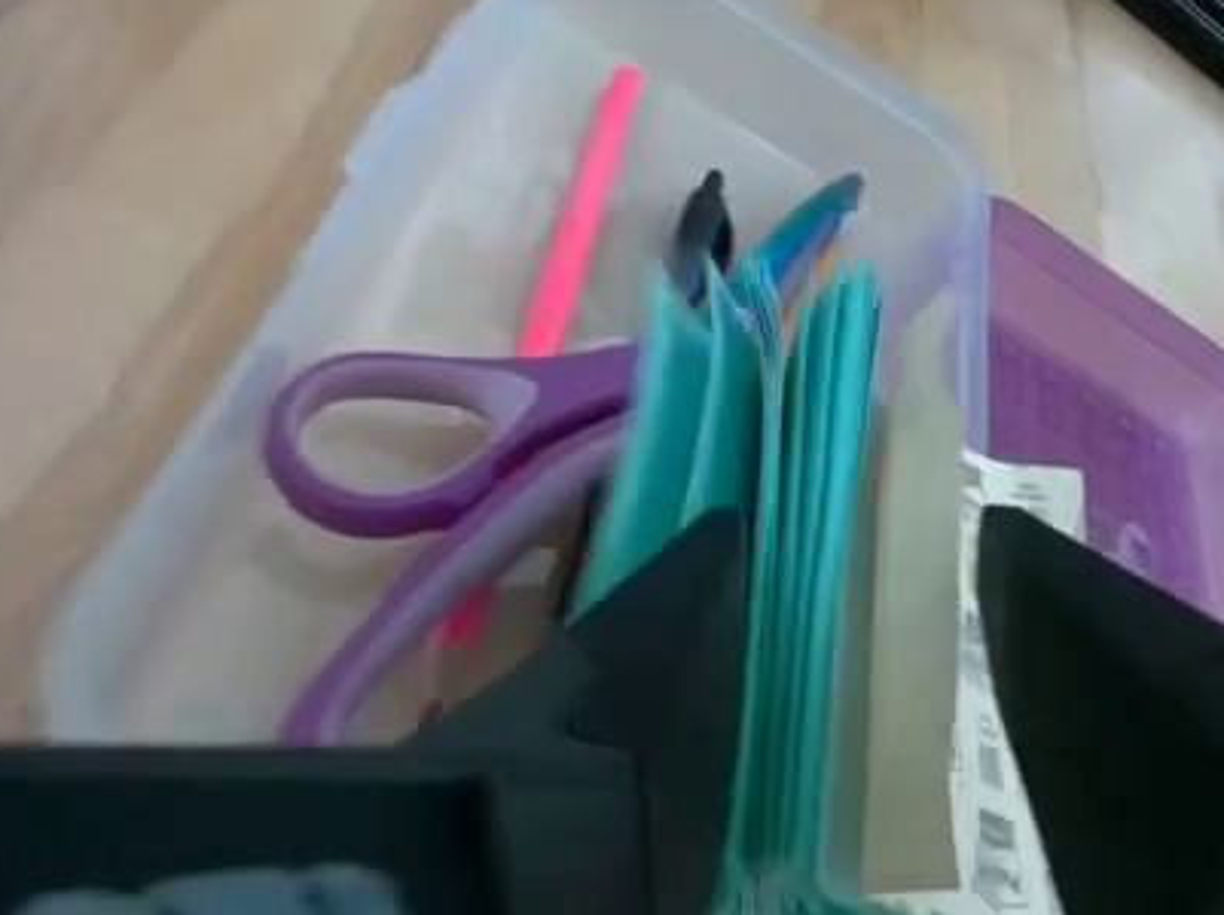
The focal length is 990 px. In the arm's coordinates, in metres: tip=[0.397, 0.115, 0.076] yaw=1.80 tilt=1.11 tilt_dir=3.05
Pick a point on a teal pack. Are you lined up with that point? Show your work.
Teal pack: at (792, 507)
Spot straight below the gripper: (823, 567)
Offset right in the image ≈ -0.004 m
Offset up in the image ≈ 0.007 m
Image right, in the arm's axes = (cos(yaw), sin(yaw)) = (cos(1.80), sin(1.80)) = (-0.227, 0.974)
Image up, in the arm's axes = (-sin(yaw), cos(yaw)) = (-0.974, -0.227)
Move = offset right × image right + offset up × image up = -0.004 × (-0.227, 0.974) + 0.007 × (-0.974, -0.227) = (-0.006, -0.005) m
Goal = tip + move = (0.397, 0.115) + (-0.006, -0.005) = (0.391, 0.110) m
Length of the move = √((-0.006)² + (-0.005)²) = 0.008 m
Lined up (within 0.02 m)? 0.008 < 0.02, so yes
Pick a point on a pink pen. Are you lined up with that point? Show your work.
Pink pen: at (584, 205)
Spot straight below the gripper: (823, 567)
Offset right in the image ≈ -0.013 m
Offset up in the image ≈ 0.117 m
Image right, in the arm's axes = (cos(yaw), sin(yaw)) = (cos(1.80), sin(1.80)) = (-0.227, 0.974)
Image up, in the arm's axes = (-sin(yaw), cos(yaw)) = (-0.974, -0.227)
Move = offset right × image right + offset up × image up = -0.013 × (-0.227, 0.974) + 0.117 × (-0.974, -0.227) = (-0.111, -0.039) m
Goal = tip + move = (0.397, 0.115) + (-0.111, -0.039) = (0.286, 0.076) m
Length of the move = √((-0.111)² + (-0.039)²) = 0.118 m
Lined up (within 0.02 m)? 0.118 ≥ 0.02, so no
